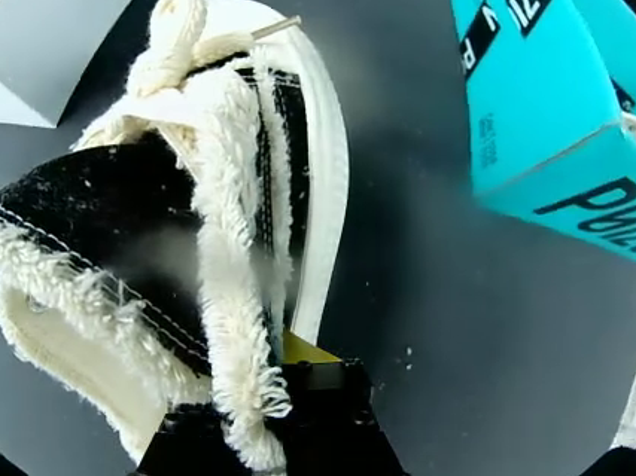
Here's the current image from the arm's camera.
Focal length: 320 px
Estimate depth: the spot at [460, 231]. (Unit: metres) 0.236 metres from the camera.
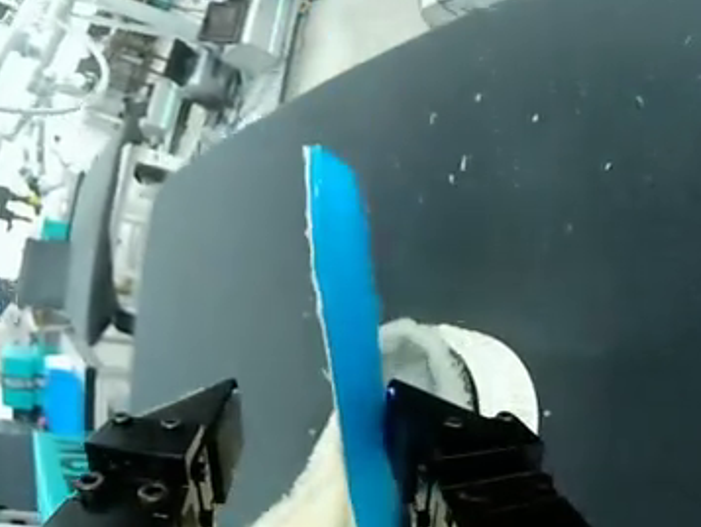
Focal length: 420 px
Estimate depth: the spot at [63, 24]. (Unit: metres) 1.232 metres from the camera.
